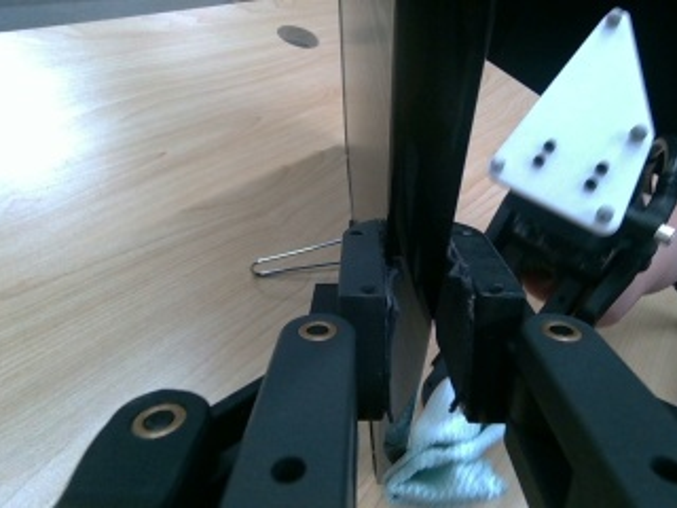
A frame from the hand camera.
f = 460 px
1. Which one's nearer, pixel (168,149) or pixel (637,138)?
pixel (637,138)
2. What's the depth to pixel (616,473)?
roughly 0.047 m
3. Need depth of pixel (458,79) from the camera.
roughly 0.070 m
4. Estimate the camera's range to pixel (604,197).
roughly 0.155 m
5. What is the true 3D distance from pixel (616,473) to pixel (604,197)?
roughly 0.133 m
6. Pixel (369,236) from pixel (168,149), distance?
roughly 0.300 m
7. In the actual world, pixel (458,79) is how far from pixel (637,138)?
roughly 0.118 m
8. How far from the camera would you say pixel (183,284) is?
roughly 0.292 m
